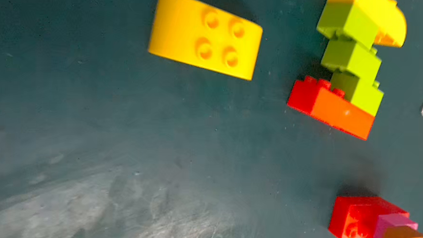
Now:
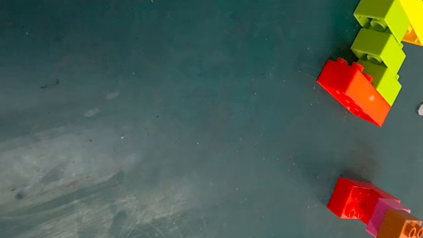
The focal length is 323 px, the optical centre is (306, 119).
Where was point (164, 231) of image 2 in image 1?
out of view
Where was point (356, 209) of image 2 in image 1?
[357, 228]
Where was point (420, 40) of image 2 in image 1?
[397, 41]
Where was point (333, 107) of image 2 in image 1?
[313, 126]
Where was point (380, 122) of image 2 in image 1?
[364, 136]
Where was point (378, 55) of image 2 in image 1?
[347, 66]
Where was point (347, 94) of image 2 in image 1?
[314, 114]
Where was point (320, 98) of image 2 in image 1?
[295, 120]
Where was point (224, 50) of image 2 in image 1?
[171, 93]
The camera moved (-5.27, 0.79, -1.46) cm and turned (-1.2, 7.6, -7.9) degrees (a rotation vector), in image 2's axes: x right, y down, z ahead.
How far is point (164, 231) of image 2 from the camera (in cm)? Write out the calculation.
Same point in image 1: out of view, so can't triangulate
Depth by eye ≈ 20.4 cm
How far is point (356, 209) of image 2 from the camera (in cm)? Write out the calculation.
Same point in image 1: (357, 228)
Lens distortion: small, but non-square pixels can throw off triangulation
Depth by eye ≈ 31.4 cm
